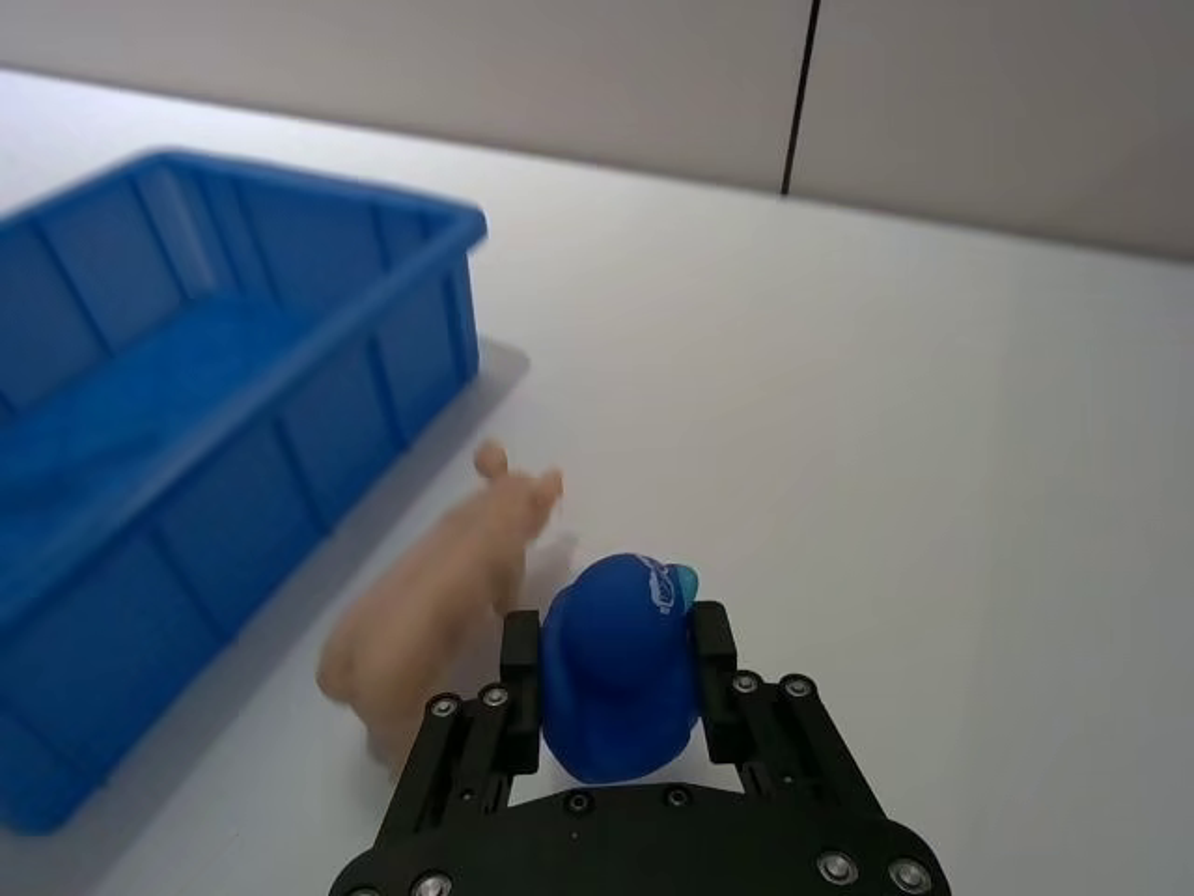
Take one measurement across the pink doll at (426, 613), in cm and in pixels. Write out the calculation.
Actual span ~ 8.0 cm
Edge pixels: (354, 713), (530, 474)
Span in the image = sqrt((530 - 354)**2 + (713 - 474)**2) = 297 px
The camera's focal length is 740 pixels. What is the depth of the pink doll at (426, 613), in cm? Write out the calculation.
Depth = focal length * actual span / span in the image = 740 * 8.0 / 297 = 19.9 cm
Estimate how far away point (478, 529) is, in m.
0.199
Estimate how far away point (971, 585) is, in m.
0.241
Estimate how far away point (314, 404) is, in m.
0.228
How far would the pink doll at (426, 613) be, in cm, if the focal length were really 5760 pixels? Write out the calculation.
Depth = focal length * actual span / span in the image = 5760 * 8.0 / 297 = 155.2 cm
